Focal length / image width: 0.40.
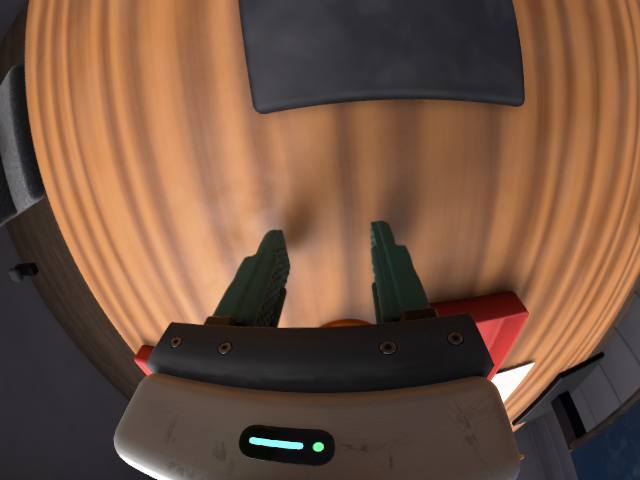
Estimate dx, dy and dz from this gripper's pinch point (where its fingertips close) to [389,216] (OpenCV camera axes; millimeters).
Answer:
(38, -18, 0)

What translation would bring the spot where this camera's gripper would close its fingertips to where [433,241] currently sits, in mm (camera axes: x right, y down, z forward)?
(71, -2, 6)

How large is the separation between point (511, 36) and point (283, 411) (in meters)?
0.192

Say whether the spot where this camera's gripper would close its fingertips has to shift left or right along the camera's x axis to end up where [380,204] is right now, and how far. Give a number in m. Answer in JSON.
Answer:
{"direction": "right", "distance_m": 0.032}

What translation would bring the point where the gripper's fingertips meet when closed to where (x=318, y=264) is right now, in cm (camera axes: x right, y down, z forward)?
(-0.6, 1.3, 2.1)

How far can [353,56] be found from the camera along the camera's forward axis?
0.101m

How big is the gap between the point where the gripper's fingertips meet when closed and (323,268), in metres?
0.028

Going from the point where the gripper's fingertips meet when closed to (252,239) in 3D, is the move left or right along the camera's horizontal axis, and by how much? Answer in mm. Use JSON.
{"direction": "left", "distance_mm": 51}

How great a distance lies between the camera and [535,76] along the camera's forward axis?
3.79 inches

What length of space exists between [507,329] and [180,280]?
0.297m

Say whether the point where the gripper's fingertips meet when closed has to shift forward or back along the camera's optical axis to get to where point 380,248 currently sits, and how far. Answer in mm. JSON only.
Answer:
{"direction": "back", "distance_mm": 37}

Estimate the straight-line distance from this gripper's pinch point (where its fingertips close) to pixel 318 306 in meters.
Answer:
0.064

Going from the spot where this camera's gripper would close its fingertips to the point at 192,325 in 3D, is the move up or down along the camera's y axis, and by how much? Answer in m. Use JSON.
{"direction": "down", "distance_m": 0.024}

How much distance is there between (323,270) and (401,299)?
9.7 cm

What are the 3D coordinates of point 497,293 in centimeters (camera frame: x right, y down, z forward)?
(14.9, 4.5, 17.5)

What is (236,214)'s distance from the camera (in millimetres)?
161

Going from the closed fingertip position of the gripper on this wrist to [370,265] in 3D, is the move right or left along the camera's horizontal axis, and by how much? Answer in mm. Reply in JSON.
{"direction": "right", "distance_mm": 30}

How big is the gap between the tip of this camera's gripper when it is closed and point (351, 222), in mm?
21

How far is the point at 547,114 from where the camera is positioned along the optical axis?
0.107 meters

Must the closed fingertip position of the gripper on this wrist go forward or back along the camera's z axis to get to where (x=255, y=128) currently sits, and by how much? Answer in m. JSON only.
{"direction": "back", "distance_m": 0.020}
